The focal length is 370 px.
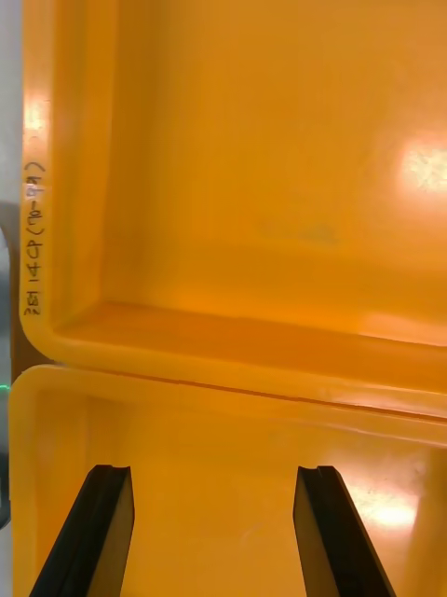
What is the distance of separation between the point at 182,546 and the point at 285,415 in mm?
189

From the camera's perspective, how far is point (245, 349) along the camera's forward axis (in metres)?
0.213

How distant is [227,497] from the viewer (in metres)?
0.290

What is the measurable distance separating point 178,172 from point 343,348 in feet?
0.505

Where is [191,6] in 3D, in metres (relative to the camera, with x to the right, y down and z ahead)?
(-0.014, -0.171, 0.213)

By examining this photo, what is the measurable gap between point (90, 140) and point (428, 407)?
0.239 m

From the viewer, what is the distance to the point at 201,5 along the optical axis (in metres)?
0.213

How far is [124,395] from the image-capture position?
0.665 feet

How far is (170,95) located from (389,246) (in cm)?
16.8

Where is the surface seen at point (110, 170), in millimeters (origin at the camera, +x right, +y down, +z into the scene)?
(-68, -83, 237)

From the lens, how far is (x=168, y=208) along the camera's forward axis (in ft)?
0.792

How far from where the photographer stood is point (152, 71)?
0.730 ft

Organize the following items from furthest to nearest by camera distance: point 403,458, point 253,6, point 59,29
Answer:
point 403,458, point 253,6, point 59,29

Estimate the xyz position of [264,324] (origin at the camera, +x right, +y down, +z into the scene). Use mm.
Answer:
(34, 18, 254)

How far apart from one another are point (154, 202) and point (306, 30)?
5.34 inches

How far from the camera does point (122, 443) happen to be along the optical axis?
285 mm

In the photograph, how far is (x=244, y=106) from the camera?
22.4cm

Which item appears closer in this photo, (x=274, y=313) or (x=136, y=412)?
(x=274, y=313)

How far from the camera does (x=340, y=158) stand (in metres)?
0.227

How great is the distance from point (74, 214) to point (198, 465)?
0.205 m

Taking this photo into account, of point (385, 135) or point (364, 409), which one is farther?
point (385, 135)

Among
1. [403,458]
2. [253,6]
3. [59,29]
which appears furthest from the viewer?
[403,458]

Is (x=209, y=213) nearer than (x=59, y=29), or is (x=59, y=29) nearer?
(x=59, y=29)
